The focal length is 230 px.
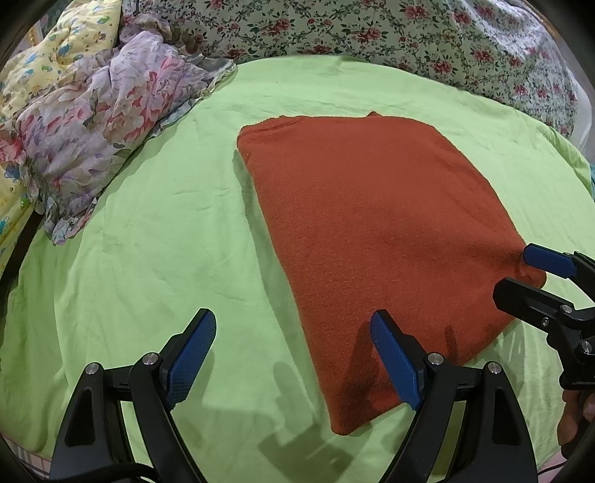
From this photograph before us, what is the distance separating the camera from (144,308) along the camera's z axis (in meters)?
0.189

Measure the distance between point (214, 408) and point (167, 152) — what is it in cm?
34.4

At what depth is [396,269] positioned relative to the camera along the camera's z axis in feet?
0.501

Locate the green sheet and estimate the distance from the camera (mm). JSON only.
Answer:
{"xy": [149, 242], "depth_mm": 225}

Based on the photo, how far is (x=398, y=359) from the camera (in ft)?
0.253

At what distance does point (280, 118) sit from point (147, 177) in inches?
8.14

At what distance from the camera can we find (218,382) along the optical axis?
0.158m

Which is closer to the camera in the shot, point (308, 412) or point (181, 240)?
point (308, 412)

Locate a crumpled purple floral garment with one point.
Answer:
[93, 130]

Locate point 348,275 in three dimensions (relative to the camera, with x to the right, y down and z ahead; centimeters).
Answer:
(3.6, 1.9, 15.3)

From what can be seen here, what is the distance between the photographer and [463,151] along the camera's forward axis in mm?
266

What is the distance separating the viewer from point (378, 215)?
6.65 inches

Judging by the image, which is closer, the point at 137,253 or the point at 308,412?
the point at 308,412

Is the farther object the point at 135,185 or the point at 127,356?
the point at 135,185

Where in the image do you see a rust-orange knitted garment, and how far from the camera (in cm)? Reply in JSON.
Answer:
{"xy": [376, 230], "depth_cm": 16.4}

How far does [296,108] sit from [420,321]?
1.159 ft

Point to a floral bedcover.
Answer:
(372, 41)

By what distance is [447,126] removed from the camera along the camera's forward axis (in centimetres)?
29.0

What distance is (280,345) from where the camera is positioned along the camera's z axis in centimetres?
17.2

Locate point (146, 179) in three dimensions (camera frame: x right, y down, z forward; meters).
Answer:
(-0.217, -0.099, 0.272)

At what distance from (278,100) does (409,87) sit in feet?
0.861
